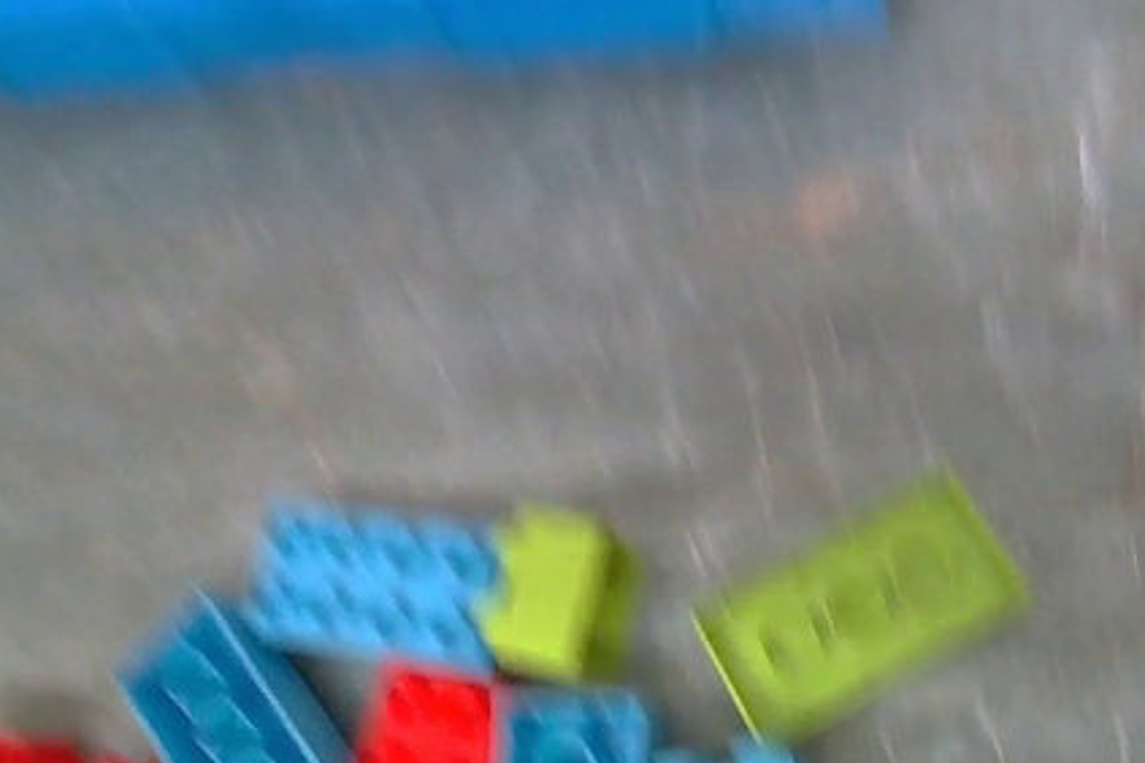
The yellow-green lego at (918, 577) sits 225 mm from the camera.
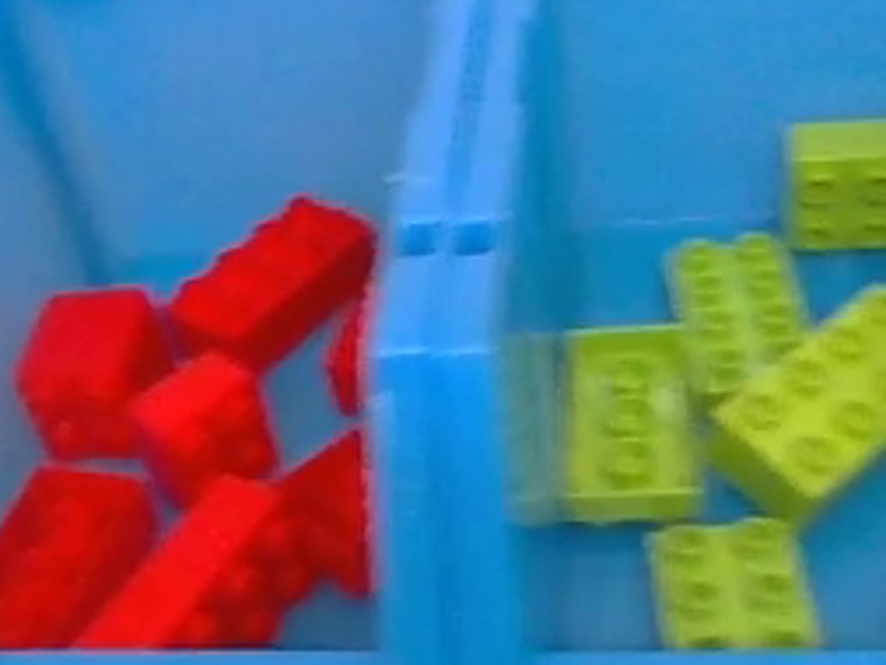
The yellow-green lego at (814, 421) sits 327 mm from the camera.
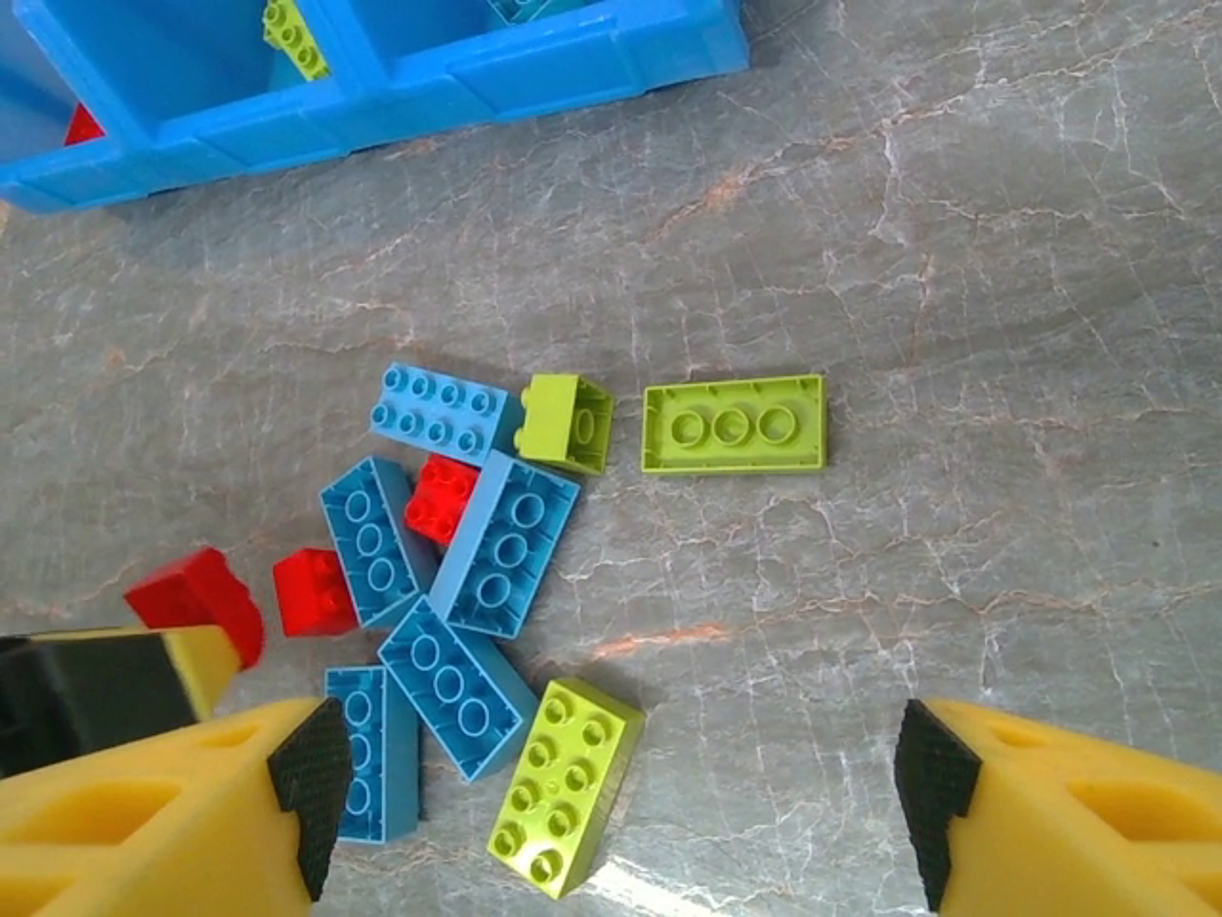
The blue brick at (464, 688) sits 271 mm from the camera.
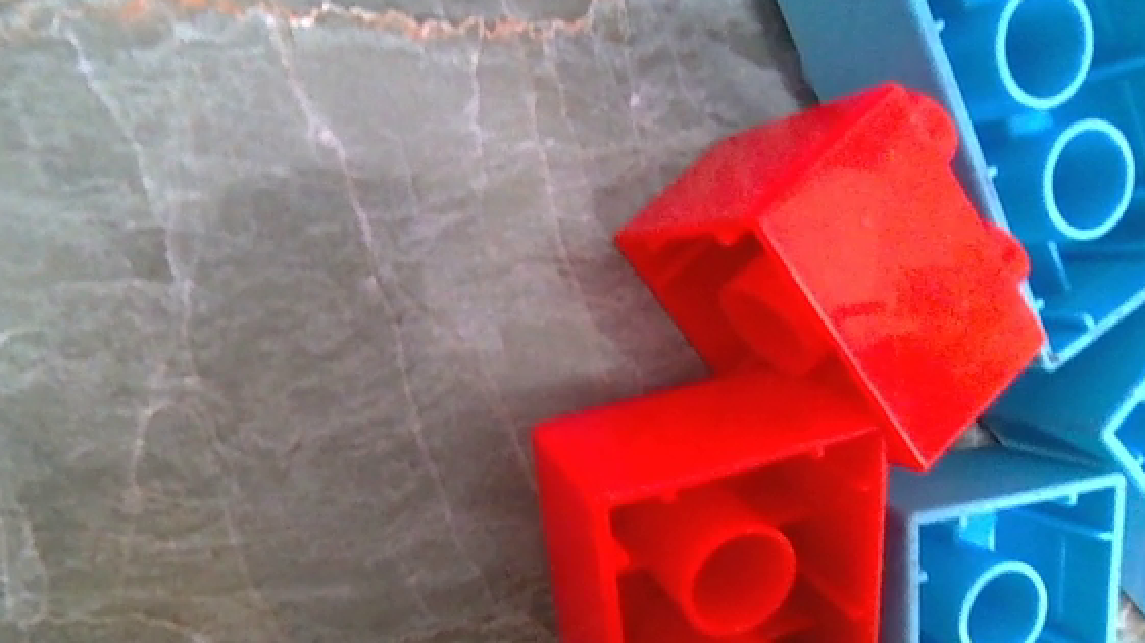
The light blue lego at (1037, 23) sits 88 mm from the camera.
